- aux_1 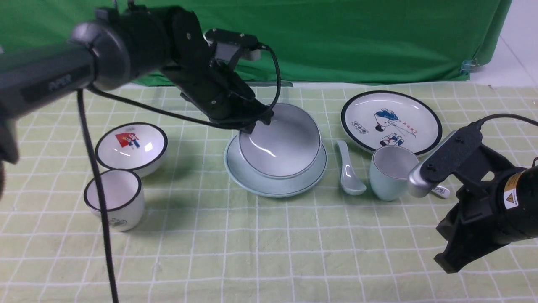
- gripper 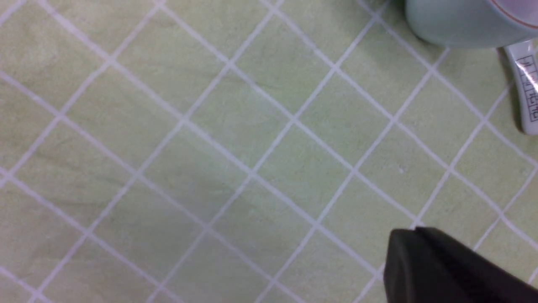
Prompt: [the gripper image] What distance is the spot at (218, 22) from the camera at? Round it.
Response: approximately 22 cm

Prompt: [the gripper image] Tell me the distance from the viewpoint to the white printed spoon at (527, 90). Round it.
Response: approximately 24 cm

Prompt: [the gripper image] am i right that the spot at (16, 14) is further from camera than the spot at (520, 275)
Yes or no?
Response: no

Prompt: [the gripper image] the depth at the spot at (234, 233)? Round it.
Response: approximately 22 cm

